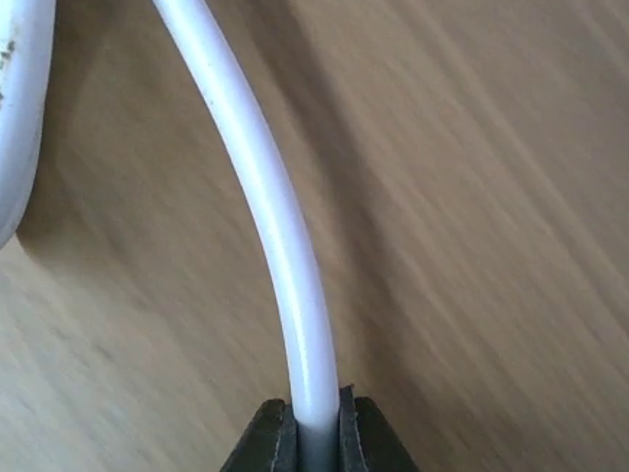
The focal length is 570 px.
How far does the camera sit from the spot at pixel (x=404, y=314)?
I'd estimate 9.8 cm.
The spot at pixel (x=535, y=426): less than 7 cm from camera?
No.
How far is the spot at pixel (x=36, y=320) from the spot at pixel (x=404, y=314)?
I get 6.5 cm.
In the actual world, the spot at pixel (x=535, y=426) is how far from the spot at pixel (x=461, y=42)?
Just about 6.9 cm.
